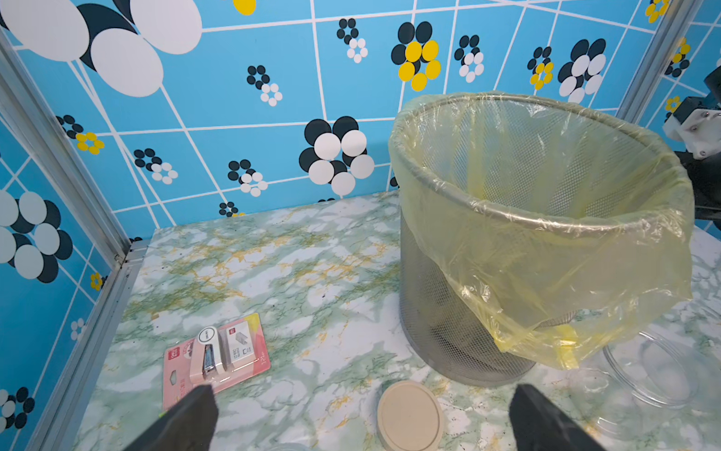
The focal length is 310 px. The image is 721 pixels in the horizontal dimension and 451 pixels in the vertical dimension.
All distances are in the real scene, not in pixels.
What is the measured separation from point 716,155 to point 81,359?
2.931 ft

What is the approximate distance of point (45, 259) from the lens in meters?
0.468

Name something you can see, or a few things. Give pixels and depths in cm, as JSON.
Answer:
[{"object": "loose beige lid", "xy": [408, 421], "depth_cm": 37.1}, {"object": "pink stapler package", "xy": [216, 356], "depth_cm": 41.2}]

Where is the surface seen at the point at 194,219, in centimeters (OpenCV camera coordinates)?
(-36.1, -1.4, 66.7)

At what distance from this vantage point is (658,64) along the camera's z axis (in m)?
0.702

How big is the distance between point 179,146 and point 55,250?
248 mm

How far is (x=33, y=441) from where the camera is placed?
15.70 inches

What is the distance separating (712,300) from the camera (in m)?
0.514

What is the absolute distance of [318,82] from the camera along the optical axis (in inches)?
22.57

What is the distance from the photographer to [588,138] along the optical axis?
1.221 feet

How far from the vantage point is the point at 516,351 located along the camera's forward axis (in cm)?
29.0

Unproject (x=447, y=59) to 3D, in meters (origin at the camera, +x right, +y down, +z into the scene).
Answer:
(0.171, -0.303, 0.606)

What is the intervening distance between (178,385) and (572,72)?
36.63 inches

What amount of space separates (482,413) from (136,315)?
0.532 meters

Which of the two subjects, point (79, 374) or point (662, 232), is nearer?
point (662, 232)

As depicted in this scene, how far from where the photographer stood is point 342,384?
0.415 m

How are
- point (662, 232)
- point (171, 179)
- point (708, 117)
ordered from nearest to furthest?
point (662, 232), point (708, 117), point (171, 179)

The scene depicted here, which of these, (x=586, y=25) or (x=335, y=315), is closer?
(x=335, y=315)
